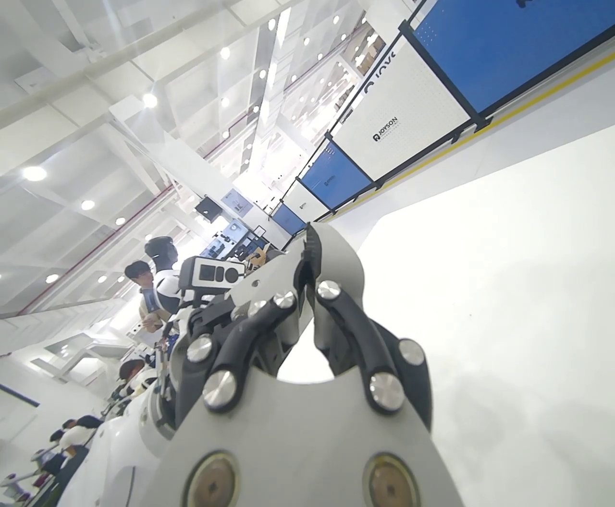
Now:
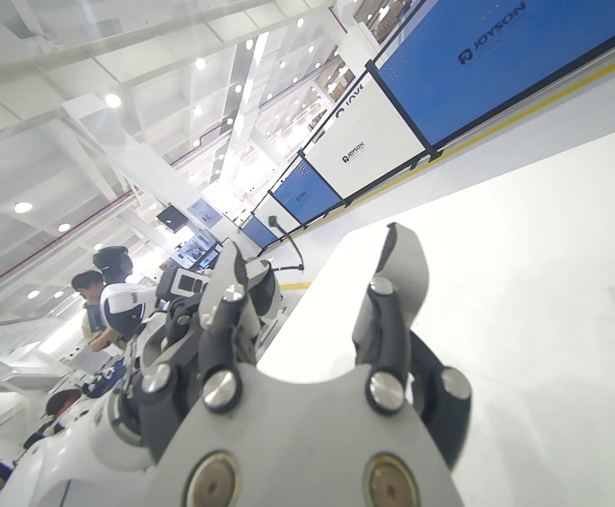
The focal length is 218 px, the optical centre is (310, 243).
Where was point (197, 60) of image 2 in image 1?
[222, 49]
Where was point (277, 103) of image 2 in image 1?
[302, 85]
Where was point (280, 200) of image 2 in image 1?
[308, 186]
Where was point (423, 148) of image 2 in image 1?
[467, 116]
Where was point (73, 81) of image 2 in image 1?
[116, 85]
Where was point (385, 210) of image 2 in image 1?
[423, 190]
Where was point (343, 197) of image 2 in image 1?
[374, 179]
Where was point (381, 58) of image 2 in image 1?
[416, 18]
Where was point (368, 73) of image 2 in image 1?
[401, 36]
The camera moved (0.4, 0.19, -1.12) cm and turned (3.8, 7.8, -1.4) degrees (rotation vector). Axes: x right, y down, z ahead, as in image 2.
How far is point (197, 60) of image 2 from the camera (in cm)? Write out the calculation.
In image 1: (222, 49)
Lens distortion: small
With the camera's turn undone = (222, 49) rotated by (-3.8, -7.8, 1.4) degrees = (196, 60)
Shift in x = 196 - 197 = -1 px, too small to triangulate
Estimated depth: about 561.3 cm
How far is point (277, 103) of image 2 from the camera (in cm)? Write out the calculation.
In image 1: (302, 85)
Lens distortion: small
With the camera's turn undone = (302, 85) rotated by (-3.8, -7.8, 1.4) degrees = (277, 104)
Shift in y = 104 - 103 = 1 px, too small to triangulate
Estimated depth: about 731.7 cm
